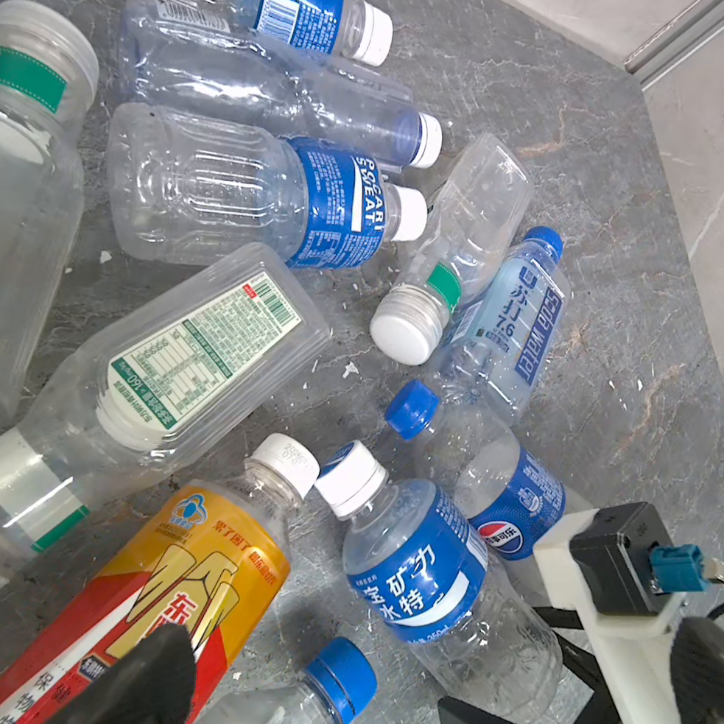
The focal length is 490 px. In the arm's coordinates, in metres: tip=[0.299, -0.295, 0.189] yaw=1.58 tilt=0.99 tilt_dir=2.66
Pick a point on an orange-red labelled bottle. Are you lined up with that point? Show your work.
Orange-red labelled bottle: at (157, 591)
Where the gripper would land if lowered vertically: (248, 621)
Offset right in the image ≈ -0.032 m
Offset up in the image ≈ 0.010 m
Image right, in the arm's axes = (cos(yaw), sin(yaw)) = (cos(1.58), sin(1.58)) = (-0.009, 1.000)
Image up, in the arm's axes = (-sin(yaw), cos(yaw)) = (-1.000, -0.009)
Move = offset right × image right + offset up × image up = -0.032 × (-0.009, 1.000) + 0.010 × (-1.000, -0.009) = (-0.010, -0.032) m
Goal = tip + move = (0.299, -0.295) + (-0.010, -0.032) = (0.289, -0.327) m
Distance to move = √((-0.010)² + (-0.032)²) = 0.034 m
Lined up (within 0.02 m)? 0.034 ≥ 0.02, so no
